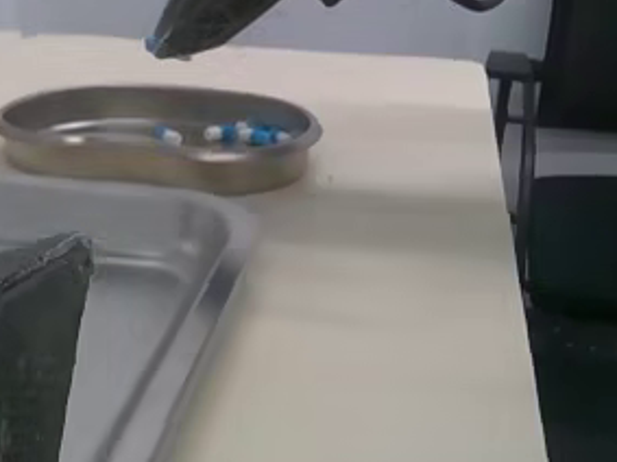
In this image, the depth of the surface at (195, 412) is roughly 26.2cm.
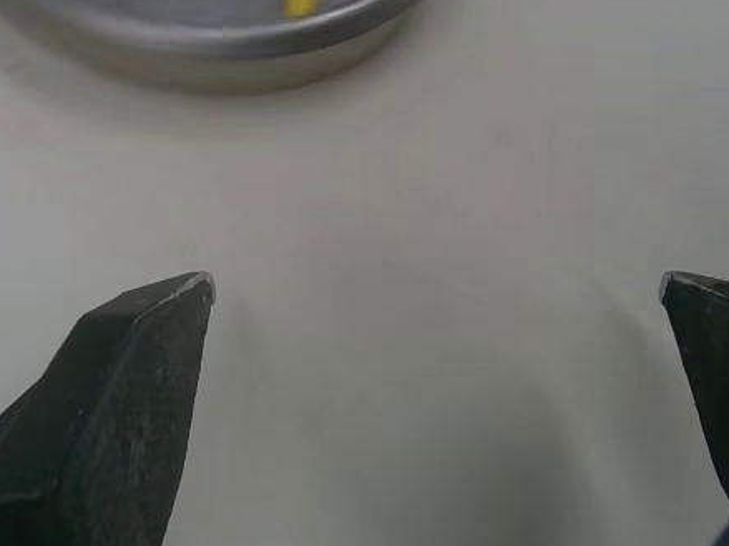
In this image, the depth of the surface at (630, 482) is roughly 12.0cm.
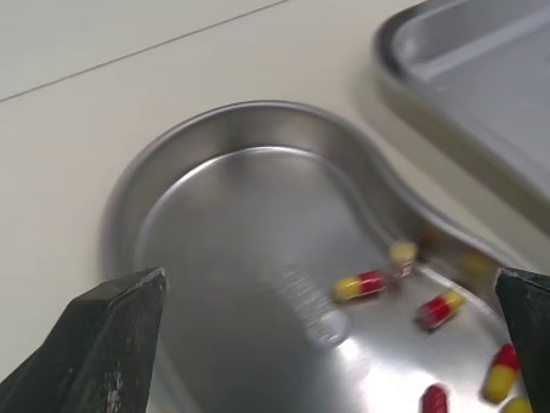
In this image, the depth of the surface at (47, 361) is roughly 6.2cm.
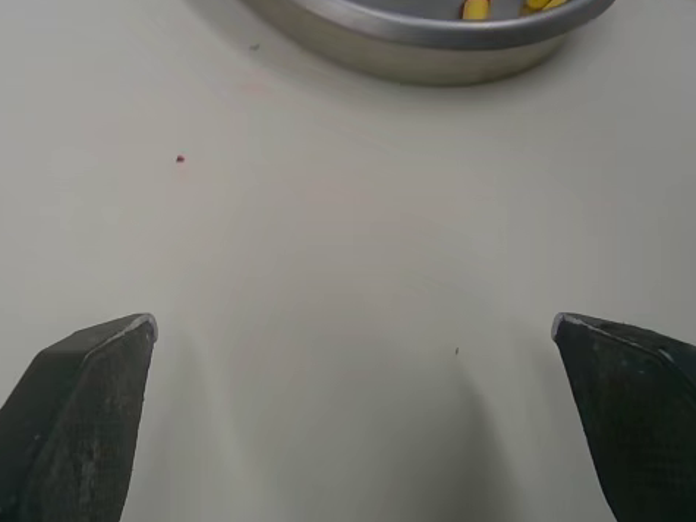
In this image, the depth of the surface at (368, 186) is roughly 13.8cm.
